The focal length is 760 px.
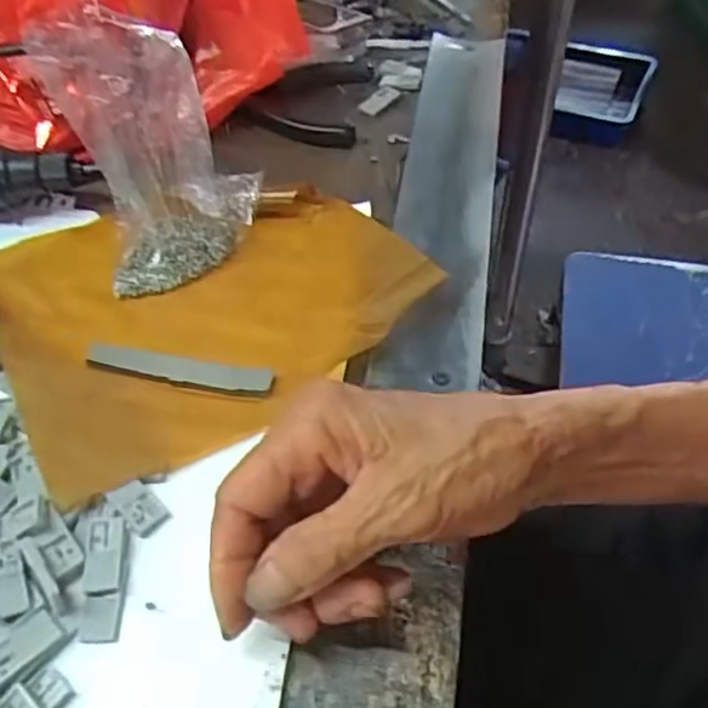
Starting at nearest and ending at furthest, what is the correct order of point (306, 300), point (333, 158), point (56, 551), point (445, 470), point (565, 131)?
point (445, 470), point (56, 551), point (306, 300), point (333, 158), point (565, 131)

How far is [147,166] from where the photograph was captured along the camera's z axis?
15.54 inches

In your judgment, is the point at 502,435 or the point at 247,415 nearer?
the point at 502,435

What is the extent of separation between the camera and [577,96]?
193.8 cm

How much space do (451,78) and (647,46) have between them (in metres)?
1.755

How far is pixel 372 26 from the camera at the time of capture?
0.586m

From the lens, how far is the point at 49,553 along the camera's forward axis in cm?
27.6

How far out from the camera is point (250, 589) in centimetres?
23.6

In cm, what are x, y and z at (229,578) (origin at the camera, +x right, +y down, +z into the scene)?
(-3.9, 7.1, 23.8)

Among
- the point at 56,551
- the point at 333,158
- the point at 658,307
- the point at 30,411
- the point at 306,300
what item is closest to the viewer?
the point at 56,551

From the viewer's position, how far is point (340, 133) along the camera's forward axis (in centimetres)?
47.9

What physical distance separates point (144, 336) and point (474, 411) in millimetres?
195

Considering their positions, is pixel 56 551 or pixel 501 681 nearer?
pixel 56 551

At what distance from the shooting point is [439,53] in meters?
0.548

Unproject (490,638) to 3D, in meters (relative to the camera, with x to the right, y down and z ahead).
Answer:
(0.063, 0.131, 0.353)

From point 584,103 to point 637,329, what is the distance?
983mm

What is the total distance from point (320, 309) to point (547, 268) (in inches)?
52.74

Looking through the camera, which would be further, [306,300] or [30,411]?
[306,300]

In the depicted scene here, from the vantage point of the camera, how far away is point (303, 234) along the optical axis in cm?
41.0

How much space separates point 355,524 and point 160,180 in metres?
0.250

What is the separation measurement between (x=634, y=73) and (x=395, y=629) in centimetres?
191.6

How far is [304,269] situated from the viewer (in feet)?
1.275

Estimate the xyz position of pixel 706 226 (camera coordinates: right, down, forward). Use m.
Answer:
(0.698, -0.254, 1.509)
